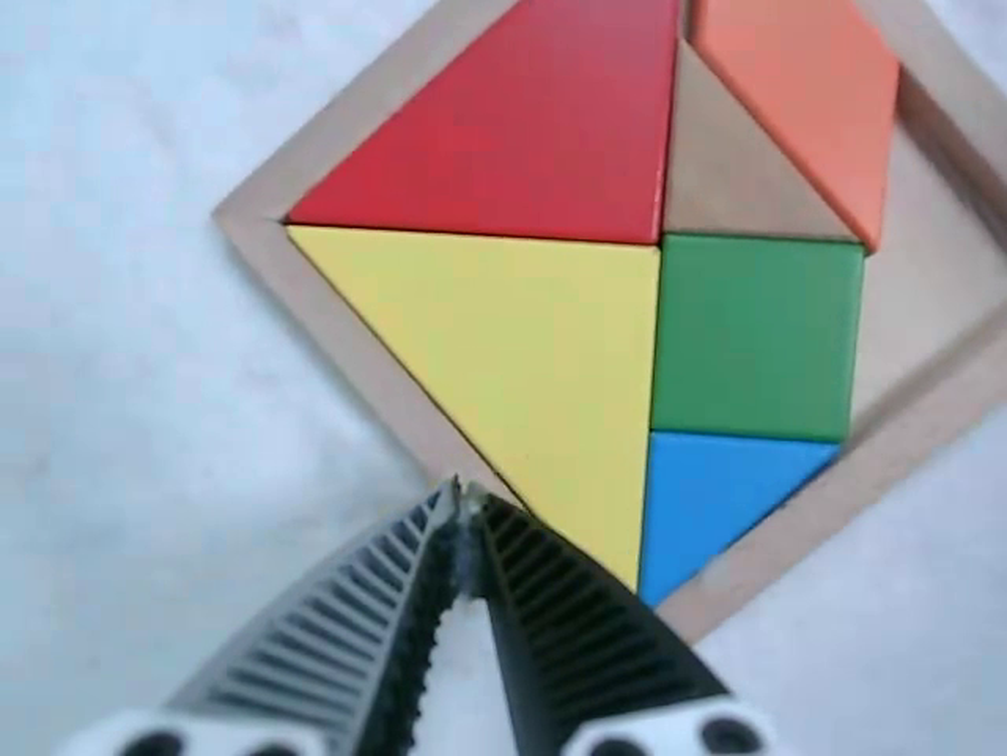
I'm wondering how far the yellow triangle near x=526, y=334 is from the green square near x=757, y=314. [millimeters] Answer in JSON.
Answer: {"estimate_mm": 38}
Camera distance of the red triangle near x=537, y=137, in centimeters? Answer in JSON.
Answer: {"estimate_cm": 11.9}
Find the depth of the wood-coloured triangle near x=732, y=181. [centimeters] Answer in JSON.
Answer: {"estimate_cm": 11.7}
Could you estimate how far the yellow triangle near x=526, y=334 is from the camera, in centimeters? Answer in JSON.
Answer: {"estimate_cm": 12.1}
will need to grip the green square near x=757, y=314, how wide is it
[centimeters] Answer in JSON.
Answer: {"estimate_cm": 3.2}
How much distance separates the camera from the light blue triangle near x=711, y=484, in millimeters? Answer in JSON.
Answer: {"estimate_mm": 120}
